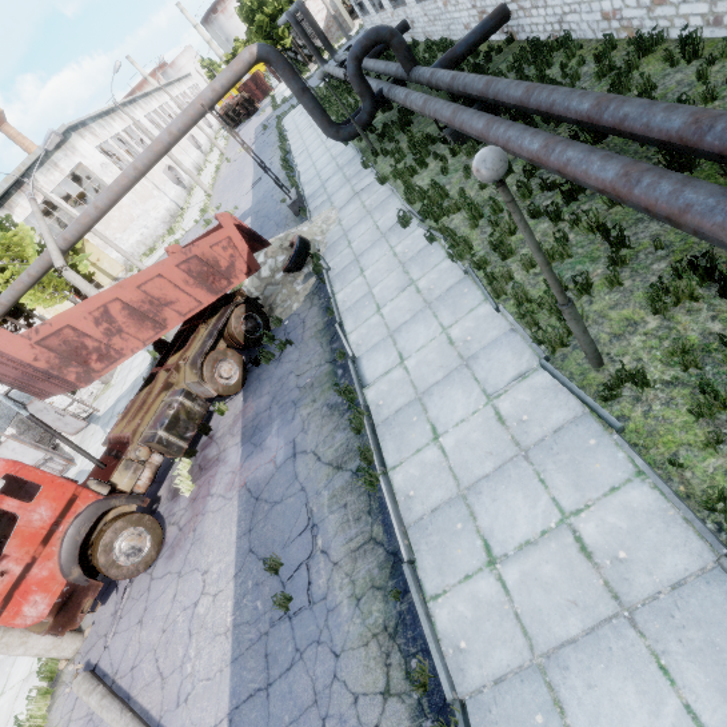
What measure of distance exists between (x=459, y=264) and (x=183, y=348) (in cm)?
790

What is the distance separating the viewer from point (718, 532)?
13.1ft

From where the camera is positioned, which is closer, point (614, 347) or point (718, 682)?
point (718, 682)

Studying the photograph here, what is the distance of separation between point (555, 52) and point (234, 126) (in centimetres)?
6016

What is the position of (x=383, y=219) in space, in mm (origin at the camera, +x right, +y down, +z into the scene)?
(603, -4296, 12405)

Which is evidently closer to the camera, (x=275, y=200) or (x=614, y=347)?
(x=614, y=347)

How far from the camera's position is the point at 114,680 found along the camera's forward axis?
27.5 feet

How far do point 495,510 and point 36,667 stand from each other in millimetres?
11337

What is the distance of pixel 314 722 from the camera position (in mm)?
5531

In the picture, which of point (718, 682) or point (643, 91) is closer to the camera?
point (718, 682)

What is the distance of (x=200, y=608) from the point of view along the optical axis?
798cm

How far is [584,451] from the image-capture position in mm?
5176

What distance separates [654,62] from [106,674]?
16585mm

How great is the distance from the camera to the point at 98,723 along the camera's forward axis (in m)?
8.00

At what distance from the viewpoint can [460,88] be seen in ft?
37.9

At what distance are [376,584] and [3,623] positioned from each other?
6.61m

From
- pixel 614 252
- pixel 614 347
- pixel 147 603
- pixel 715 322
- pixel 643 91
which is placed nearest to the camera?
pixel 715 322

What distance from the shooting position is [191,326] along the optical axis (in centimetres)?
1222

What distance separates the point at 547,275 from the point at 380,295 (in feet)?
19.0

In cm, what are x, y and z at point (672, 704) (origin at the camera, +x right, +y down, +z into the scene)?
(259, 284, 363)

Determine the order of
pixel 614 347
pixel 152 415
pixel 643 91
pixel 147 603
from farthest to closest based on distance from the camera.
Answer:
pixel 152 415 → pixel 147 603 → pixel 643 91 → pixel 614 347

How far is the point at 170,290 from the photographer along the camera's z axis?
1043cm

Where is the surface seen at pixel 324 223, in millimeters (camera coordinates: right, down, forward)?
(-1365, -5027, 15016)
